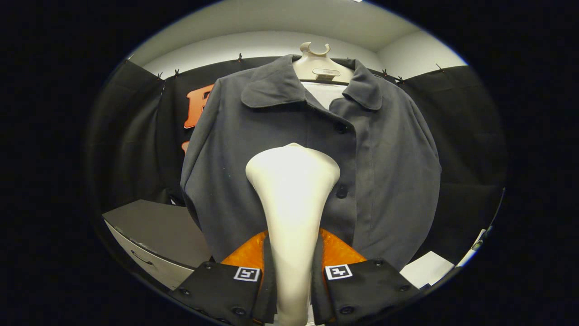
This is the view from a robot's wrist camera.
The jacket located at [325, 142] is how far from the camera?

The estimated depth of the jacket located at [325, 142] from the camera is 188 mm.

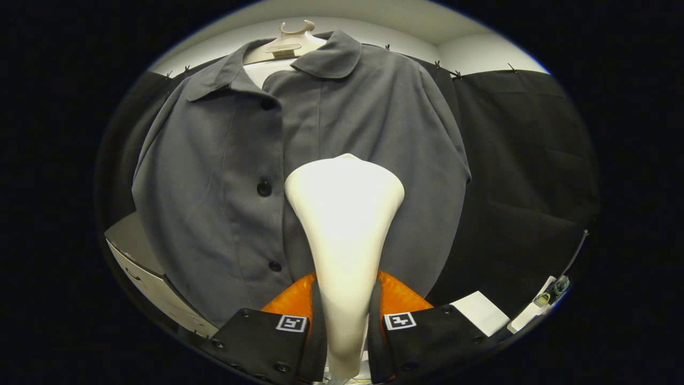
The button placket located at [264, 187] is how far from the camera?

The estimated depth of the button placket located at [264, 187] from the camera is 149 mm.

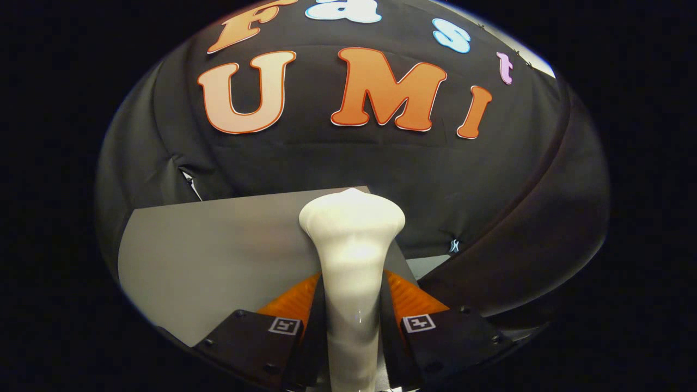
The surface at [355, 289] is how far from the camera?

The estimated depth of the surface at [355, 289] from the camera is 110 mm.

